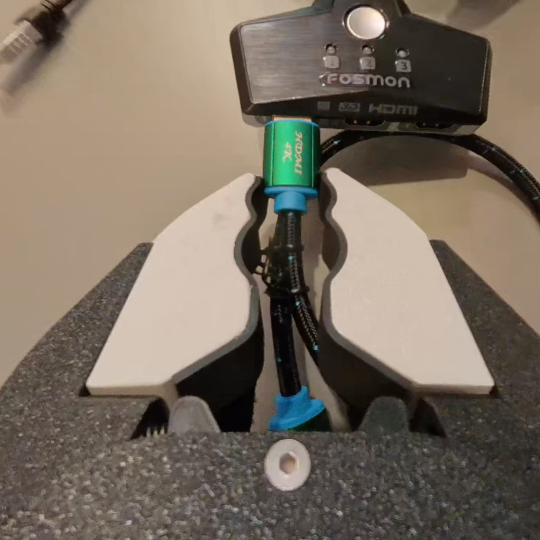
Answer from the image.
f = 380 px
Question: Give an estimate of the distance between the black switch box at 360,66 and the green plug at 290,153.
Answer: Around 4.2 cm.

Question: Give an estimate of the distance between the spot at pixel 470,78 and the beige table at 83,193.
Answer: Around 18.8 cm.

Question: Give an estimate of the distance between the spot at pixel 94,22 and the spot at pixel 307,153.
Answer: Around 18.8 cm.

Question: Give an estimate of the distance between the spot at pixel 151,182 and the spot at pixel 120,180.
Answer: Around 1.7 cm.

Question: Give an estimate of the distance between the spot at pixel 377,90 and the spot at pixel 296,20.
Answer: Around 4.0 cm.

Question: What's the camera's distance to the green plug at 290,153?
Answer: That's 12.2 cm.

